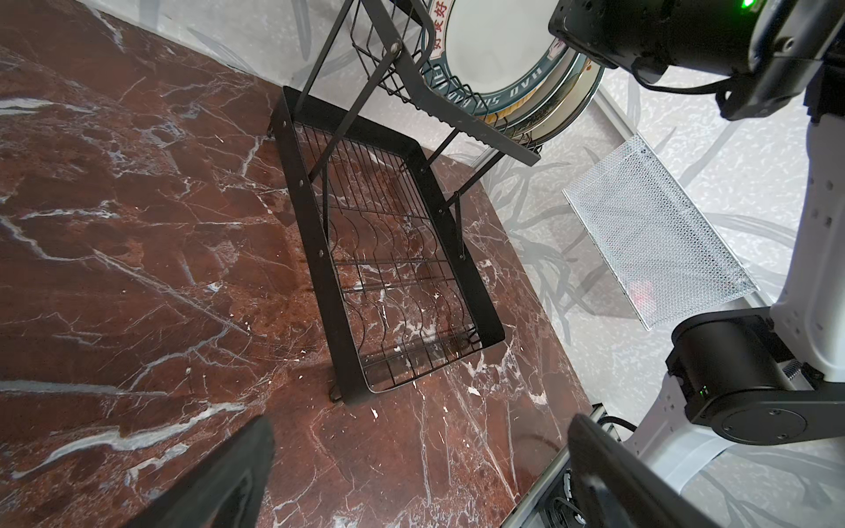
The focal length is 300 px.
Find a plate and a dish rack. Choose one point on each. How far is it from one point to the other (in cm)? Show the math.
Plate: at (579, 97), depth ≈ 35.8 cm
Dish rack: at (409, 314), depth ≈ 46.6 cm
Difference in the image plane ≈ 33.6 cm
Depth difference = 46.6 - 35.8 = 10.8 cm
Total distance = √(difference in the image plane² + depth difference²) = √(33.6² + 10.8²) = 35.3 cm
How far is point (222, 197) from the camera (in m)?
0.355
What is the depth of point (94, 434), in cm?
20.9
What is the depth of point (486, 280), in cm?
67.3
